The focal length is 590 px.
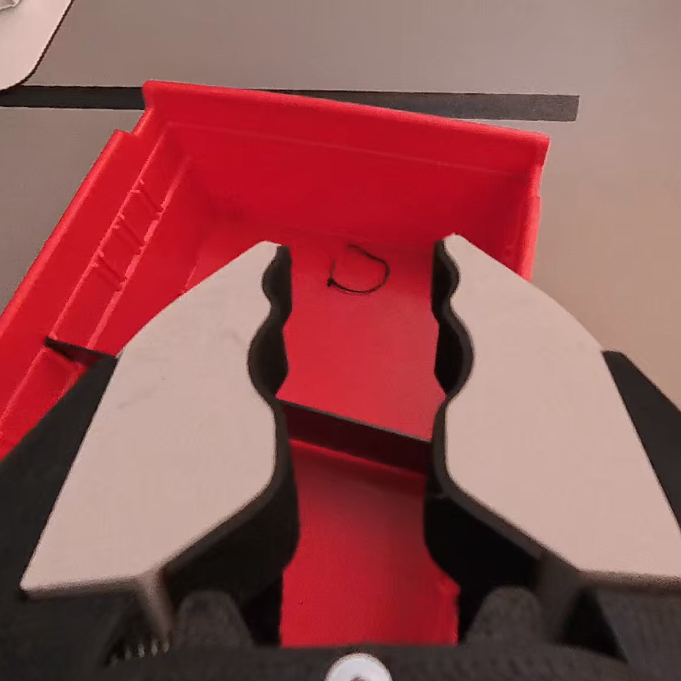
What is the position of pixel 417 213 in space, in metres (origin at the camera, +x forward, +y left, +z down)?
(0.329, -0.045, -0.075)

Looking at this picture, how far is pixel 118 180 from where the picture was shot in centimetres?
30.1

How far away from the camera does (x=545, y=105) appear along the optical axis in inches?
15.58

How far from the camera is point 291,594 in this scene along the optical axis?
29.8 cm

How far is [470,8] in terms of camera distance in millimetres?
443

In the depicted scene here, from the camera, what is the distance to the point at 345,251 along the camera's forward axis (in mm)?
369

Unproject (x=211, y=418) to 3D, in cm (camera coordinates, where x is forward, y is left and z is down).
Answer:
(8.5, 1.8, 1.0)

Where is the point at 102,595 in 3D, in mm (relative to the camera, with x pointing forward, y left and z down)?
(66, 25, 26)

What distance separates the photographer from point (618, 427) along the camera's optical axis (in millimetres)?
81

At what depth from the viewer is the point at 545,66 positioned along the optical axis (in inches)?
16.11

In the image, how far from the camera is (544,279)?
1.133ft

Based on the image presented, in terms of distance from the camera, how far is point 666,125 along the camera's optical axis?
0.375 metres
